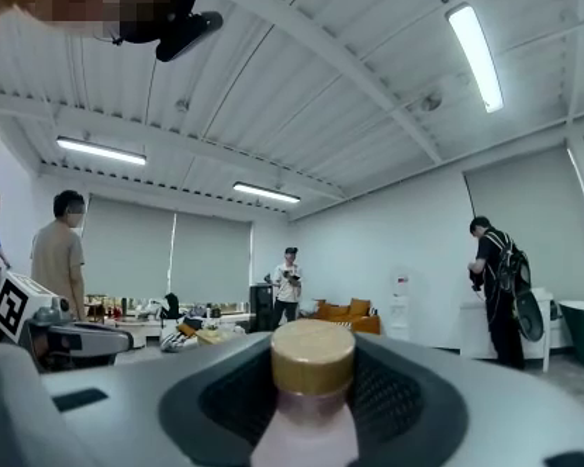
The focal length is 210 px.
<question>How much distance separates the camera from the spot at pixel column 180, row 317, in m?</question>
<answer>3.760 metres</answer>
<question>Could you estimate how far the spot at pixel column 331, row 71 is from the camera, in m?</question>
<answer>1.554 metres</answer>
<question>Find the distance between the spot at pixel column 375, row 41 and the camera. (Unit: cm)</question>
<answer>122.6 centimetres</answer>
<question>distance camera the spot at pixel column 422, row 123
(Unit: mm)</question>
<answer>2075 millimetres</answer>
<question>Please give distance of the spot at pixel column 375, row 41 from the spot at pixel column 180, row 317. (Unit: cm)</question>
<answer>486.7 centimetres</answer>
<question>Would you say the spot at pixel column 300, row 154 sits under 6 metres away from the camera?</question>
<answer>yes</answer>
